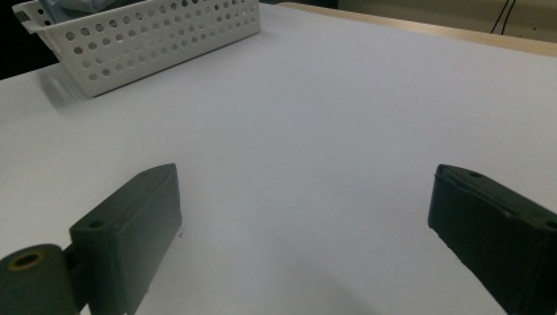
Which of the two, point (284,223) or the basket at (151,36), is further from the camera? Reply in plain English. Looking at point (284,223) and the basket at (151,36), the one further back is the basket at (151,36).
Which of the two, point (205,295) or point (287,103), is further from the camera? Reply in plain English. Looking at point (205,295) and point (287,103), the one further back is point (287,103).
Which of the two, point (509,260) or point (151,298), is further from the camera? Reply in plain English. Looking at point (509,260) and point (151,298), the one further back is point (151,298).
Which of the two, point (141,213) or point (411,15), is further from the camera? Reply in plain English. Looking at point (141,213) and point (411,15), the one further back is point (411,15).
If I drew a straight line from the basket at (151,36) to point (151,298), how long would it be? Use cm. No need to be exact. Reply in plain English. Between the basket at (151,36) and point (151,298), the distance is 31 centimetres.
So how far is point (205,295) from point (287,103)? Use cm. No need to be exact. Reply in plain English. The 3D distance between point (205,295) and point (287,103) comes to 19 centimetres.
